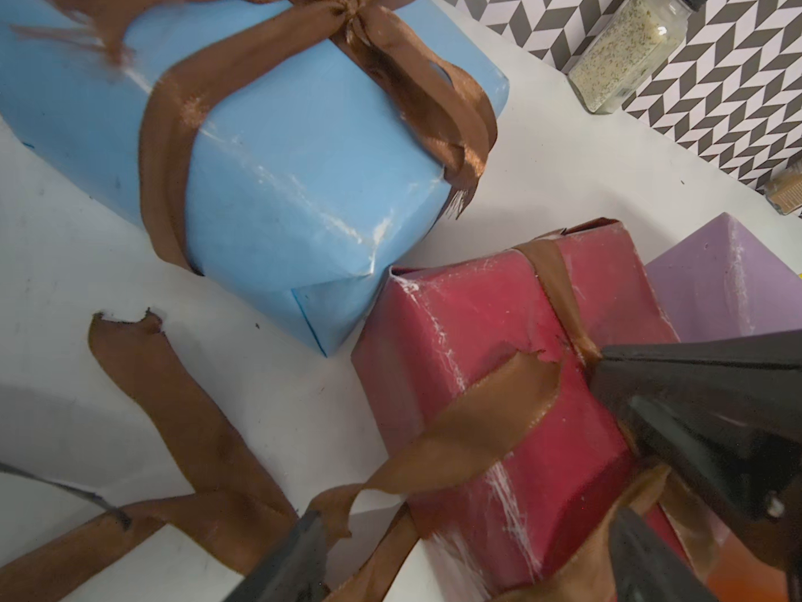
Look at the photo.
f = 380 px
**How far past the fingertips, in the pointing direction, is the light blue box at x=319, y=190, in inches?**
2.2

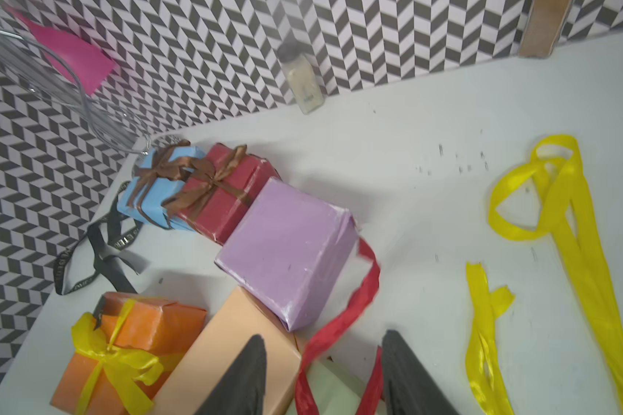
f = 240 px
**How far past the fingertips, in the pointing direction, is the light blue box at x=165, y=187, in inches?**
12.5

